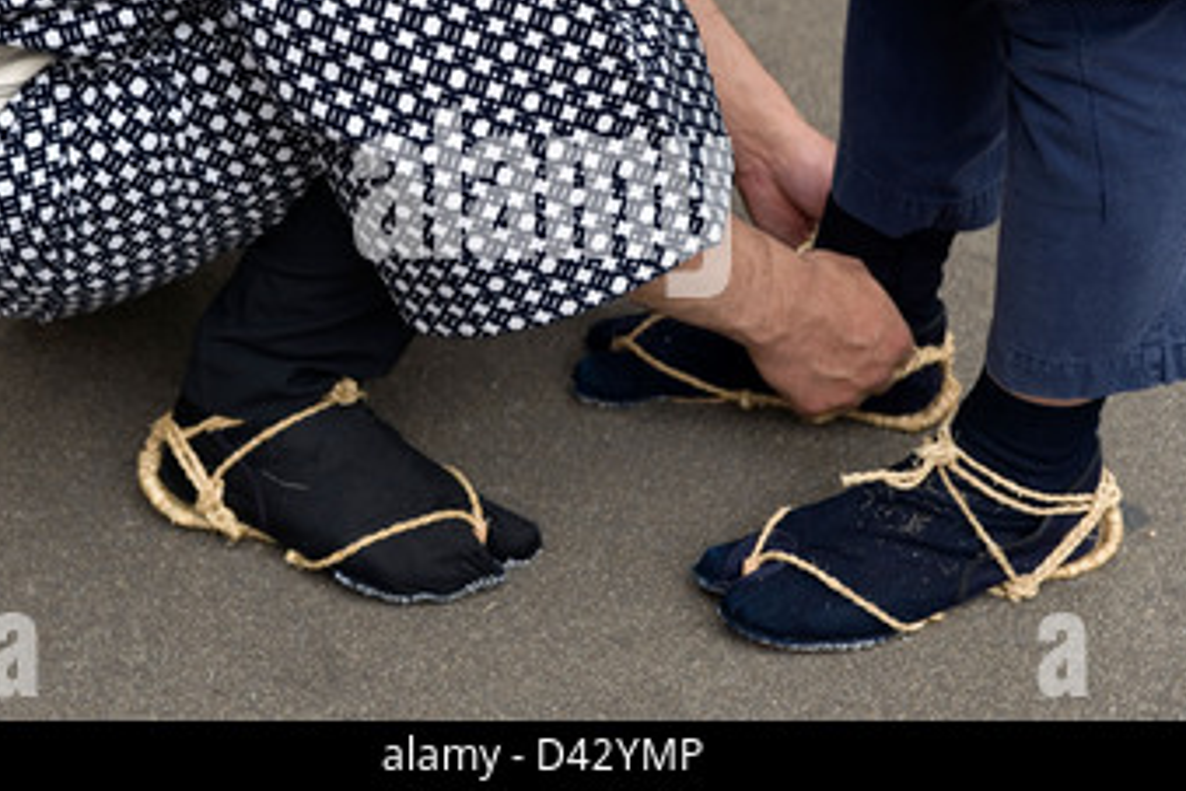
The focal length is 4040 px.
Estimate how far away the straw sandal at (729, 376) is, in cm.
260.1
